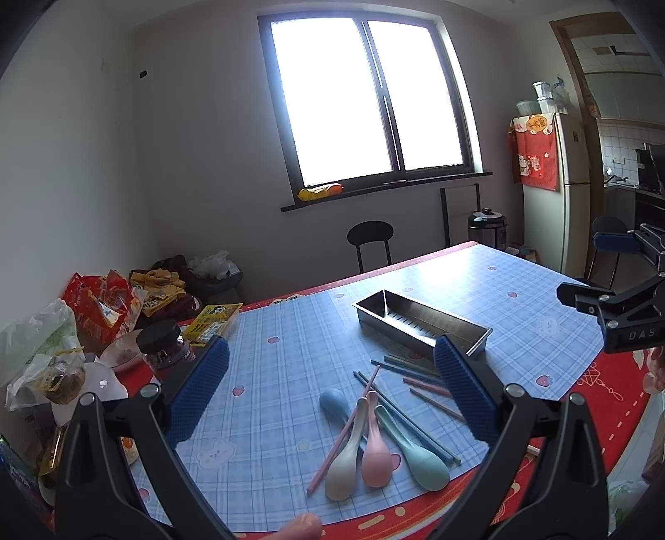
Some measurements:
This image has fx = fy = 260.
The distance from the camera to the spot at pixel column 419, row 57 is 4.6 ft.
The spot at pixel column 500, row 234 is at a depth of 4.3 ft.
Comparing the spot at pixel column 522, row 379 with the spot at pixel column 550, row 230, the object at greater depth is the spot at pixel column 550, row 230.
Measured in 3D, the distance from the spot at pixel column 522, row 379 to the spot at pixel column 550, row 230 is 5.9 ft.
The camera sees the spot at pixel column 407, row 60 at a depth of 4.5 ft.
The spot at pixel column 292, row 287 appears at a camera distance of 4.9 ft.
The spot at pixel column 538, row 326 is at a depth of 1.2 ft.
